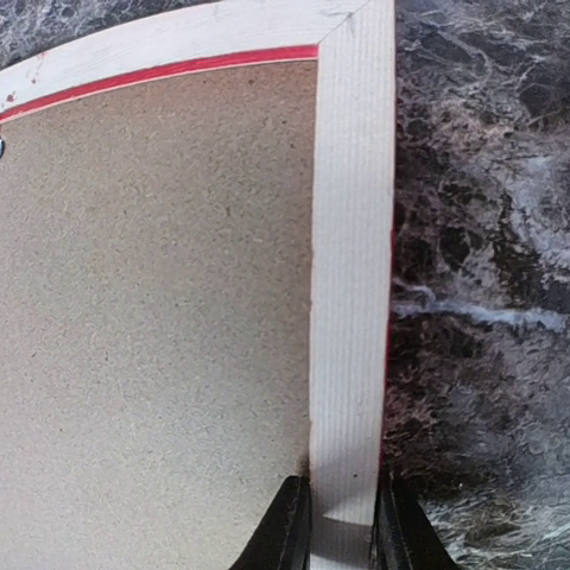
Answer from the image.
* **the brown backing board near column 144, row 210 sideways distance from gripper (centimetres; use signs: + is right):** -5.6
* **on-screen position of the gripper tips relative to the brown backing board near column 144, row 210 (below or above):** below
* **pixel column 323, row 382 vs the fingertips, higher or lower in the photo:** higher
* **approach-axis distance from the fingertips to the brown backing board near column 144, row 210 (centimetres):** 4.0
